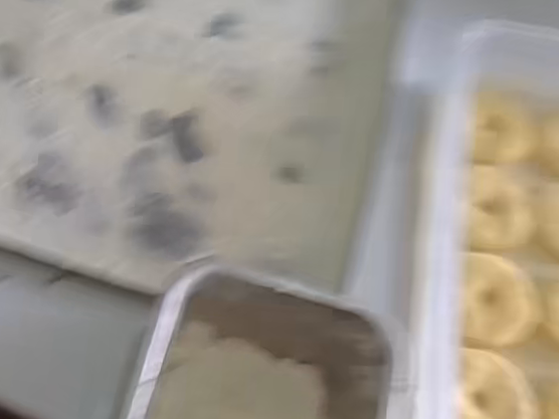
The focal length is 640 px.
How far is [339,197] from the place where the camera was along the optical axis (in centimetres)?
44.7

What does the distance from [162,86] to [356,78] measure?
0.471 feet

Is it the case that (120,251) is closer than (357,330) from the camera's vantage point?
No

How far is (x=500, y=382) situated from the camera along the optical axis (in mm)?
409

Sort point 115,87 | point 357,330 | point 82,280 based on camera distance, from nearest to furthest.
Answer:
point 357,330 → point 82,280 → point 115,87

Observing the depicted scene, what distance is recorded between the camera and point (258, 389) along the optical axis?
0.374 meters

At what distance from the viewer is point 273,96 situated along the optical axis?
0.484m

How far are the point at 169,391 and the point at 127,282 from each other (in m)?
0.076

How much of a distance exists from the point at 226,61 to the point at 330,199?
0.137 meters

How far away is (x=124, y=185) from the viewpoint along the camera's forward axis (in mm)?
428

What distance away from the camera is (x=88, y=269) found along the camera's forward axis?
15.48 inches

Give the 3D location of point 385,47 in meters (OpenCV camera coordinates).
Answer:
(0.073, -0.122, 0.510)

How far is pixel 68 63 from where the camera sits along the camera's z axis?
0.461 metres

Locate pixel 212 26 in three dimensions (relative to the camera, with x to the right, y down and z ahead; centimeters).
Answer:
(-5.6, -14.4, 50.3)

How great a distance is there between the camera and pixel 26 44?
460mm

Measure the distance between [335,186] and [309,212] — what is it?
27mm

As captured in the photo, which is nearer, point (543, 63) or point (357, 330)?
point (357, 330)

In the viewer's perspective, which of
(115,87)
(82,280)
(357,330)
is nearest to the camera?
(357,330)

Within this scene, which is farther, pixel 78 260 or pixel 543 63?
pixel 543 63

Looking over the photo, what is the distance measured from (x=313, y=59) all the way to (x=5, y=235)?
0.865 feet

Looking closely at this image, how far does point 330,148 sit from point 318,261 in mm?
88

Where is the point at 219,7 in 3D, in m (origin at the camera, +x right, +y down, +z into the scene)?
(-0.051, -0.161, 0.510)

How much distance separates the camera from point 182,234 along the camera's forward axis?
0.418 m
